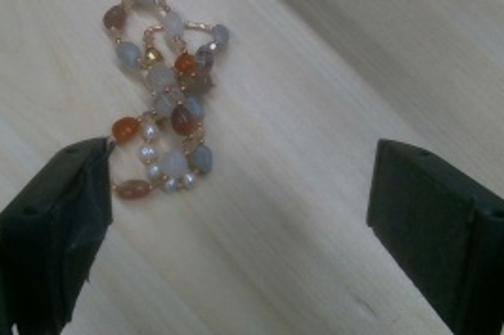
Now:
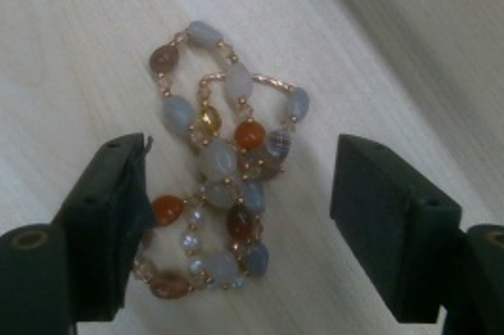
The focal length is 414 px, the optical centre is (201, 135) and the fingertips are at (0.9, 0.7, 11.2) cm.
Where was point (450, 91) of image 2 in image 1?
[340, 19]
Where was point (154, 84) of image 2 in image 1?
[108, 38]
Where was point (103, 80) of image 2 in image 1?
[68, 41]
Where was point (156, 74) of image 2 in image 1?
[109, 29]
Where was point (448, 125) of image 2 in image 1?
[343, 42]
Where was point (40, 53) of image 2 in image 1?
[18, 28]
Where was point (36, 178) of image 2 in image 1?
[19, 121]
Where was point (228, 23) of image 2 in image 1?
out of view
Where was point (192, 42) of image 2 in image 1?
[135, 5]
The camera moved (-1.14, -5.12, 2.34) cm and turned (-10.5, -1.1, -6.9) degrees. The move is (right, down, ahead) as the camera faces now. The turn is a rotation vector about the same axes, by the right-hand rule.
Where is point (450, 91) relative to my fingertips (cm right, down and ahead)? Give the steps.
In image 1: (340, 19)
Lens distortion: small
Corrected for the turn = (340, 19) rotated by (10.5, 1.1, 6.9) degrees = (378, -49)
Disparity in y = -49 − 91 = -140 px
Pixels from centre = -49 − 135 = -184 px
Depth = (focal length × move down − pixels from centre × move ahead) / disparity = (414 × (-5.12) − (-184) × 2.34) / (-140) = (-2119.68 − (-430.56)) / (-140) = -1689.12 / (-140) = 12.1 cm
Right of the camera = (x − centre x) × depth / focal length = (450 − 201) × 12.1 / 414 = 7.3 cm
Down from the camera = (y − centre y) × depth / focal length = (91 − 135) × 12.1 / 414 = -1.3 cm
Offset = (right, down, depth) − fingertips = (7.3, -1.3, 12.1) − (0.9, 0.7, 11.2) = (6.4, -2.0, 0.9) cm
If I closed now, would that point be between the fingertips? no
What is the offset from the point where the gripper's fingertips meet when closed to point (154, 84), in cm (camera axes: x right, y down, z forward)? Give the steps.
In image 1: (108, 38)
Lens distortion: small
Corrected for the turn = (108, 38) rotated by (10.5, 1.1, 6.9) degrees = (128, -57)
Disparity in y = -57 − 84 = -141 px
Pixels from centre = -57 − 135 = -192 px
Depth = (focal length × move down − pixels from centre × move ahead) / disparity = (414 × (-5.12) − (-192) × 2.34) / (-141) = (-2119.68 − (-449.28)) / (-141) = -1670.4 / (-141) = 11.8 cm
Right of the camera = (x − centre x) × depth / focal length = (154 − 201) × 11.8 / 414 = -1.3 cm
Down from the camera = (y − centre y) × depth / focal length = (84 − 135) × 11.8 / 414 = -1.5 cm
Offset = (right, down, depth) − fingertips = (-1.3, -1.5, 11.8) − (0.9, 0.7, 11.2) = (-2.2, -2.2, 0.6) cm
If I closed now, would that point be between the fingertips? no
